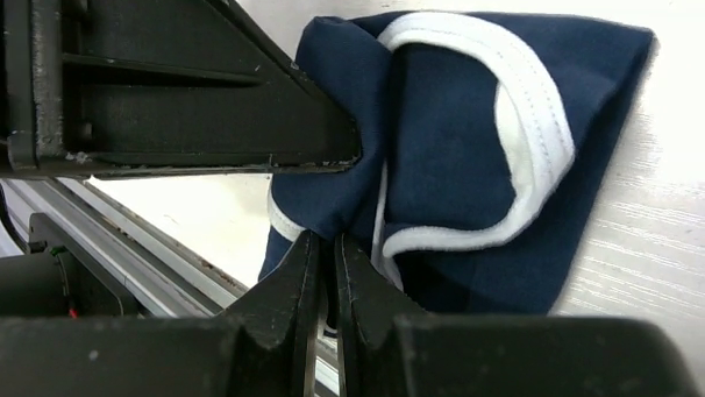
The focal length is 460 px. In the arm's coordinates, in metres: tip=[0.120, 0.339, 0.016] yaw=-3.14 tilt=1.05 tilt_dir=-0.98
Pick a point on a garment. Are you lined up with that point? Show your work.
Garment: at (489, 115)
Going straight down, the gripper lands at: (355, 230)
Gap right in the image ≈ 0.051 m
Gap up in the image ≈ 0.038 m
Image right, in the arm's axes = (cos(yaw), sin(yaw)) = (cos(-3.14), sin(-3.14)) = (-1.000, -0.002)
Image up, in the arm's axes = (-sin(yaw), cos(yaw)) = (0.002, -1.000)
Move = gap right · image right + gap up · image up = 0.051 · (-1.000, -0.002) + 0.038 · (0.002, -1.000) = (-0.051, -0.038) m
Target = tip + move = (0.120, 0.339) + (-0.051, -0.038) = (0.069, 0.301) m
Distance to move = √((-0.051)² + (-0.038)²) = 0.064 m
Lined up (within 0.02 m)? 0.064 ≥ 0.02, so no
